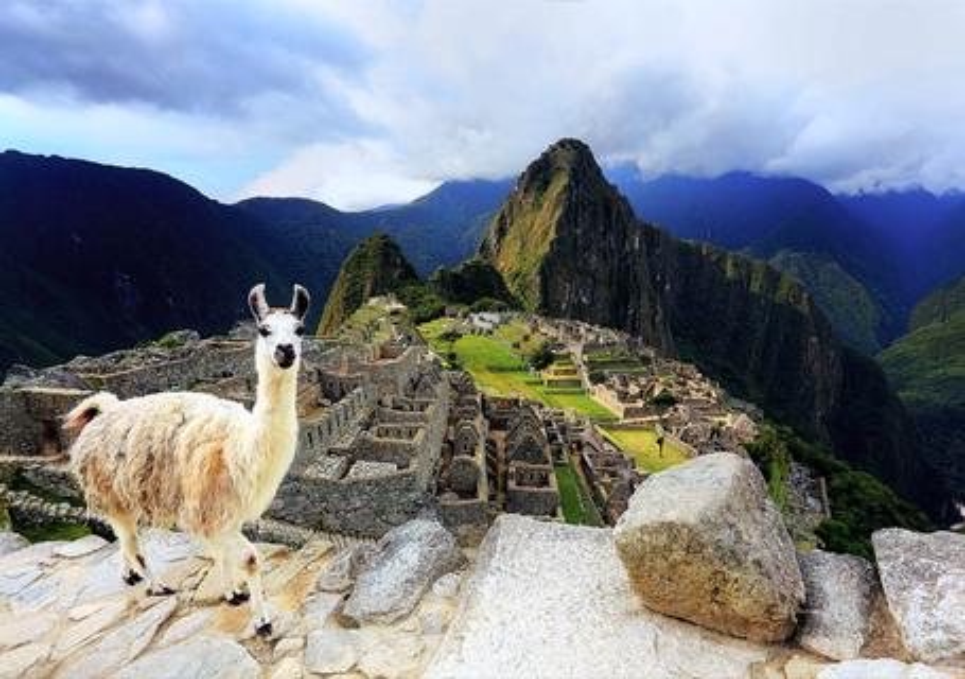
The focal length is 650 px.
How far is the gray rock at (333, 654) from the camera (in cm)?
338.9
